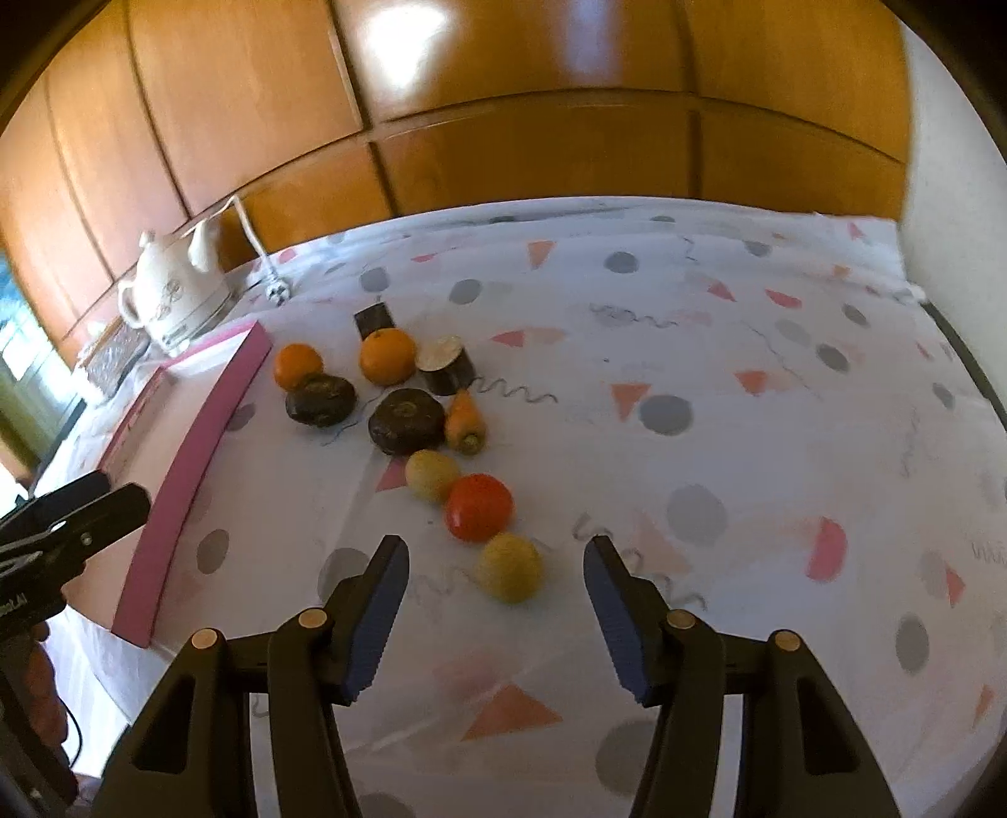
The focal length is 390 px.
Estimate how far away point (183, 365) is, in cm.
33.2
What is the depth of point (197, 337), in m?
0.42
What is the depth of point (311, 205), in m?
0.43
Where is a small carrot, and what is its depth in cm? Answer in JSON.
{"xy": [464, 420], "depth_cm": 19.6}
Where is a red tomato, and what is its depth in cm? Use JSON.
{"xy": [478, 506], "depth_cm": 15.9}
